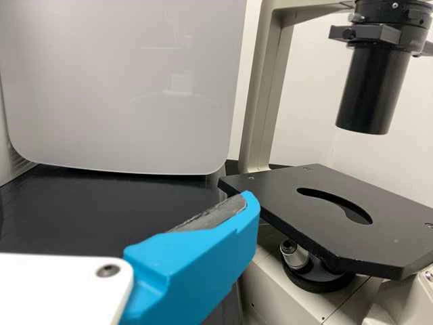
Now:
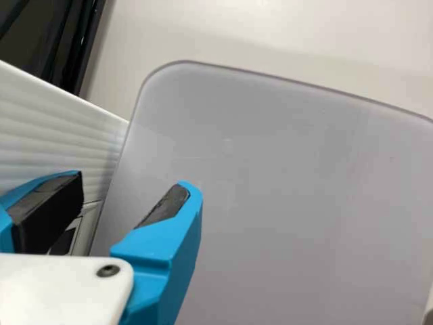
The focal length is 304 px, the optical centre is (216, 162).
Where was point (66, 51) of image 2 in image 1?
out of view
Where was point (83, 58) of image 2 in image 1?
out of view
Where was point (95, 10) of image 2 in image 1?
out of view
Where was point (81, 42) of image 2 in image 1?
out of view
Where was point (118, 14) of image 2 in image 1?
out of view
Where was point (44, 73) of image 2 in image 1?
out of view
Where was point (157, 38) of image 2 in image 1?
out of view
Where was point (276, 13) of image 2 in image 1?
out of view
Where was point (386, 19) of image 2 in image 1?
out of view
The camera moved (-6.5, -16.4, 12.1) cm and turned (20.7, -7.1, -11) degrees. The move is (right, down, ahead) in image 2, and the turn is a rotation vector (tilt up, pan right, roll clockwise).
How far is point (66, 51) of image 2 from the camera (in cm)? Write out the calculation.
Same point in image 1: out of view, so can't triangulate
Estimated depth ≈ 104.5 cm
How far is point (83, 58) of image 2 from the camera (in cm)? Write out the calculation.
Same point in image 1: out of view, so can't triangulate
Estimated depth ≈ 103.3 cm
